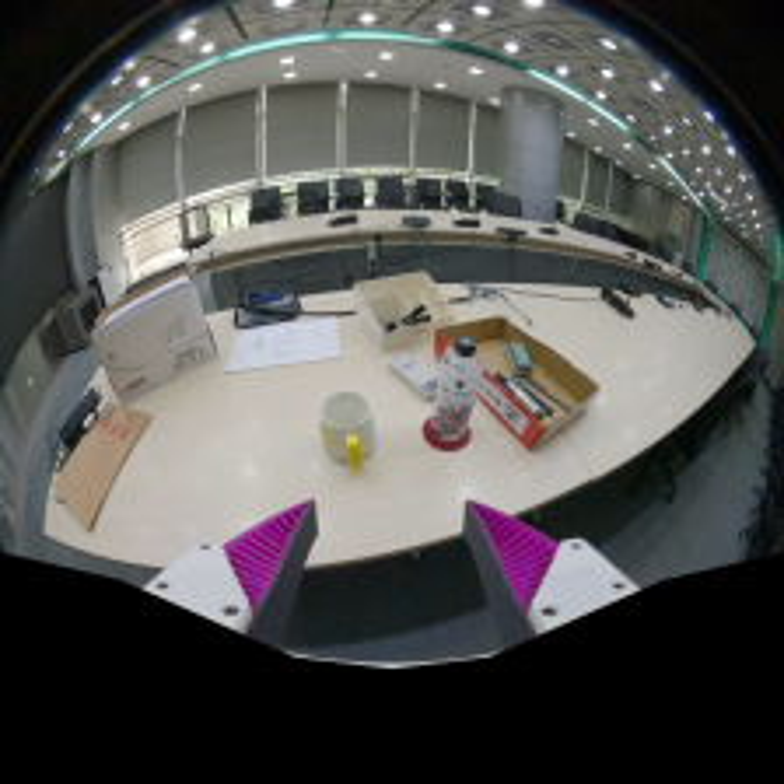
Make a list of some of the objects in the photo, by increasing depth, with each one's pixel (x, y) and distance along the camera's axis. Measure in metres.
plastic bottle: [460, 376]; 0.436 m
white and yellow mug: [344, 421]; 0.536 m
cardboard box: [159, 334]; 0.565 m
white power strip: [425, 383]; 0.621 m
cardboard box: [572, 383]; 0.632 m
white paper sheet: [260, 348]; 0.747 m
white box: [383, 299]; 0.768 m
black office chair: [586, 222]; 2.932 m
black office chair: [505, 204]; 3.074 m
black office chair: [267, 204]; 3.680 m
black office chair: [194, 225]; 3.763 m
black office chair: [348, 190]; 4.349 m
black office chair: [390, 194]; 4.411 m
black office chair: [428, 190]; 4.845 m
black office chair: [456, 194]; 5.147 m
black office chair: [484, 194]; 5.284 m

